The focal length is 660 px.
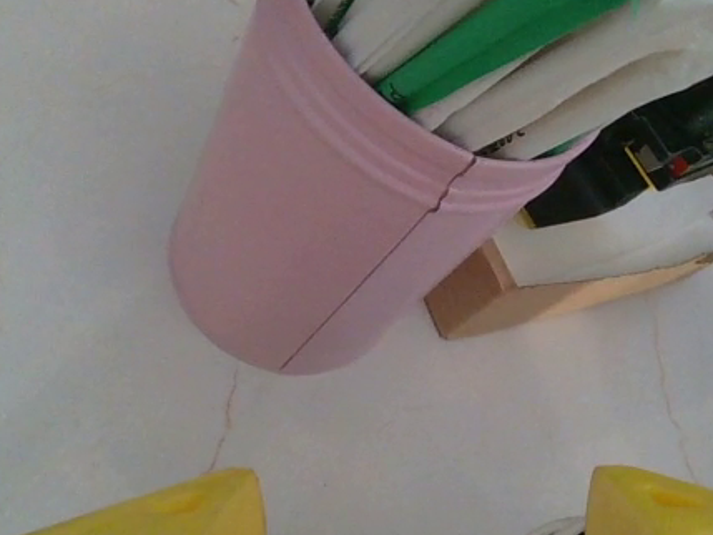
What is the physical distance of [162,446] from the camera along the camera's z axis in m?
0.24

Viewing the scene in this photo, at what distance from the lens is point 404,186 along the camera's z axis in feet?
0.53

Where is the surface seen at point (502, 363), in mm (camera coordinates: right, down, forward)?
(74, 48, 324)

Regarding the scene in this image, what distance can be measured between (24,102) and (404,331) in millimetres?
193

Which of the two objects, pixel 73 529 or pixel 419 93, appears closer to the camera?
pixel 73 529

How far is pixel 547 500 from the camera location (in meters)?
0.30

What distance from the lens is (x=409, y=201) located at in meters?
0.17

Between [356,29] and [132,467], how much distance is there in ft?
0.57

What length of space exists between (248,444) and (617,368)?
210 millimetres

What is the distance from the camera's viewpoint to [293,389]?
27.5 centimetres

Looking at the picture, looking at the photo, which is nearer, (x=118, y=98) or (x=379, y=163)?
(x=379, y=163)

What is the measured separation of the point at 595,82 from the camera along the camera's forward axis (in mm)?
116

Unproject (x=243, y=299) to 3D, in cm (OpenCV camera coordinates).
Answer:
(-4.0, 1.1, 23.8)

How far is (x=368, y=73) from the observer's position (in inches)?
5.76

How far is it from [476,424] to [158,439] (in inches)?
5.50

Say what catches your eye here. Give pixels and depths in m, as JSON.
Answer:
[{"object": "napkin box", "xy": [547, 294], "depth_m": 0.300}, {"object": "pink cup", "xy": [316, 208], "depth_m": 0.181}]

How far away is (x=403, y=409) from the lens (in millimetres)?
290

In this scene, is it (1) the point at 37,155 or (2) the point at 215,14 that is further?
(2) the point at 215,14
